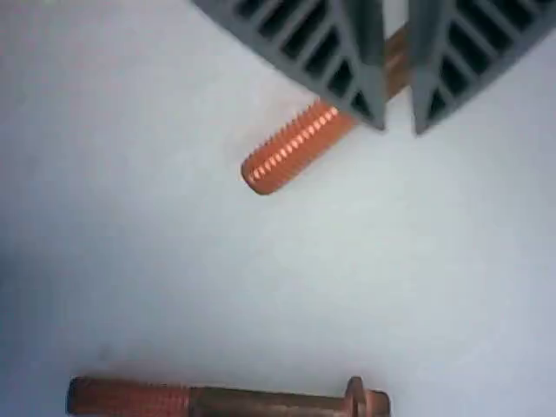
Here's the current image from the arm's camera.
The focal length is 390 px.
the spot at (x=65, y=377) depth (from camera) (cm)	18.3
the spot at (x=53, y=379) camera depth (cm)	18.3
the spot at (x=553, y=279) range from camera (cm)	17.1
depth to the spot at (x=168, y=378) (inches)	6.9
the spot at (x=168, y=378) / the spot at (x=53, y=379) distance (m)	0.057
